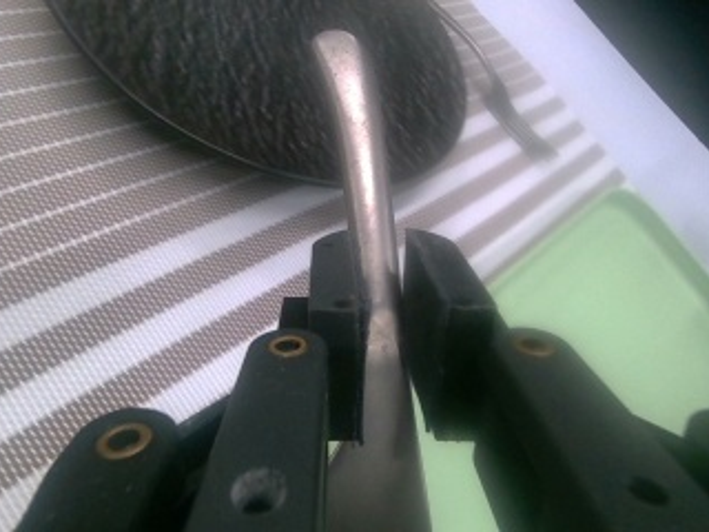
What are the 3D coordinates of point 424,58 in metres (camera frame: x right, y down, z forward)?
(0.038, -0.115, 0.268)

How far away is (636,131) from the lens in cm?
39.9

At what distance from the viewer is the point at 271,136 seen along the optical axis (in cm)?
19.3

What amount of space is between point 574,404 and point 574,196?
277 millimetres

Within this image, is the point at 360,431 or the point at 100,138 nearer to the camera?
the point at 360,431

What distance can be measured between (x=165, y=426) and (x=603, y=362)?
0.778 ft

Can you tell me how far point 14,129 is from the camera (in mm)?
159

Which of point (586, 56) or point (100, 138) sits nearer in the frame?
point (100, 138)

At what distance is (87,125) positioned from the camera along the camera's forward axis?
6.81 inches

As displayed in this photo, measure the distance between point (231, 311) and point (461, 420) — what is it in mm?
105

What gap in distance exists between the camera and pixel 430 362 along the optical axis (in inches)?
3.28

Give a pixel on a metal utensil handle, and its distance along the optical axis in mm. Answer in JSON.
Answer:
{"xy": [355, 142], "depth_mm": 104}

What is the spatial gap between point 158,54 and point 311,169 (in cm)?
7.7

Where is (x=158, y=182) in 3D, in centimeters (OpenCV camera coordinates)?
(-7.4, -3.1, 17.6)

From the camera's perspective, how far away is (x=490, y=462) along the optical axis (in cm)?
7.6

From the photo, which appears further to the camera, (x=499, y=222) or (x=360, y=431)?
(x=499, y=222)

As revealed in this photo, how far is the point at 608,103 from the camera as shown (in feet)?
1.30

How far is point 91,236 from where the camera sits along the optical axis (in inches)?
6.14
